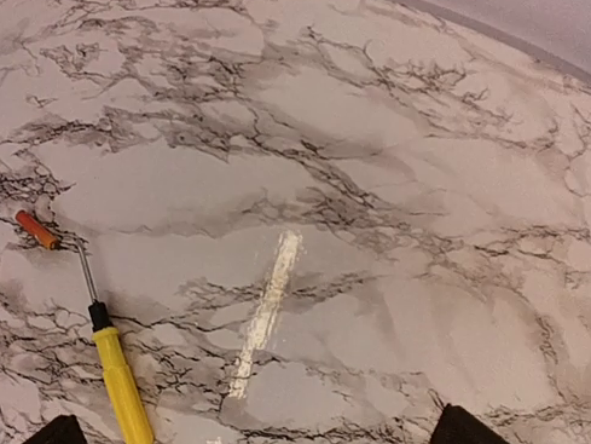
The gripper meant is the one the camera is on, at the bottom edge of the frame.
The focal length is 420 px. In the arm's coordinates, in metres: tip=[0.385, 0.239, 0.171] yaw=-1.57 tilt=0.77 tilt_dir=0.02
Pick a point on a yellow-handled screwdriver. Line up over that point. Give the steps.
Yellow-handled screwdriver: at (116, 373)
Where the gripper would land: (265, 390)
Error right in the image ≈ -0.092 m
Error up in the image ≈ 0.009 m
Image right, in the arm's axes = (cos(yaw), sin(yaw)) = (cos(-1.57), sin(-1.57)) = (0.001, -1.000)
Image up, in the arm's axes = (-sin(yaw), cos(yaw)) = (1.000, 0.001)
Move = error right · image right + error up · image up = -0.092 · (0.001, -1.000) + 0.009 · (1.000, 0.001) = (0.009, 0.092) m
Target = tip + move = (0.385, 0.239) + (0.009, 0.092) = (0.394, 0.331) m
Distance to move = √(0.009² + 0.092²) = 0.092 m
Lined up to begin with (within 0.02 m)? 0.092 ≥ 0.02, so no
